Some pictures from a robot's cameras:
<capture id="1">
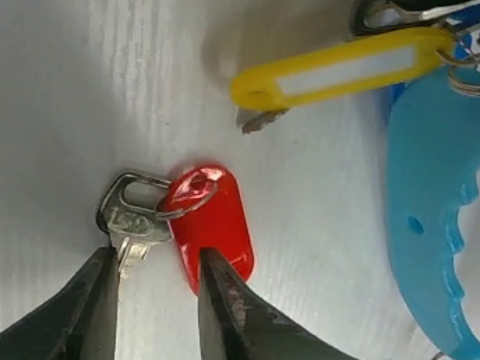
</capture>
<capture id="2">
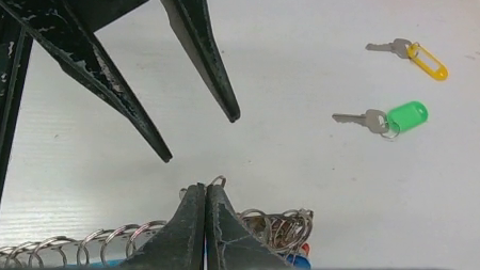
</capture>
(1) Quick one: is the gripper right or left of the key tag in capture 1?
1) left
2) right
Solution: 1
